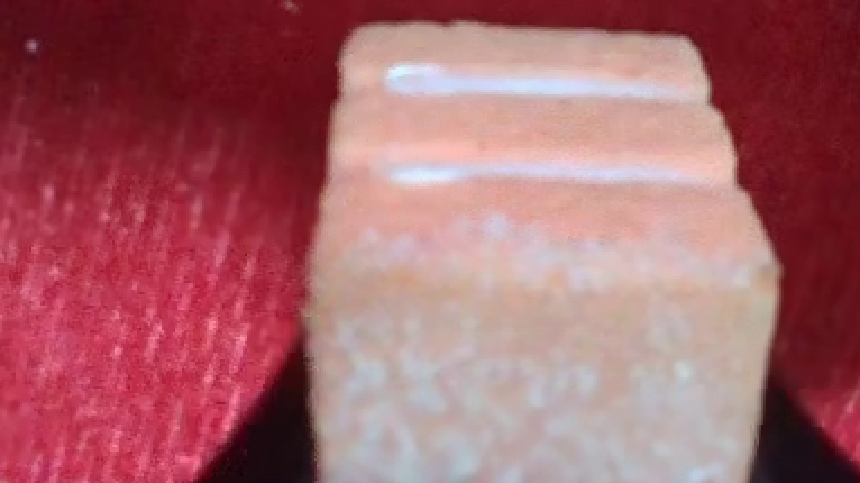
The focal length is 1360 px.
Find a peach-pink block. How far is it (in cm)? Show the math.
Location: (531, 313)
Opposite edges: (306, 313), (775, 313)
Apparent size = 775 - 306 = 469 px
Actual size ~ 2.7 cm
Distance = focal length * actual size / apparent size = 1360 * 2.7 / 469 = 7.8 cm
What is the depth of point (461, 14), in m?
0.110
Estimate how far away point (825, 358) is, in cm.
12.6
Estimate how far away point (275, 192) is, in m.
0.117
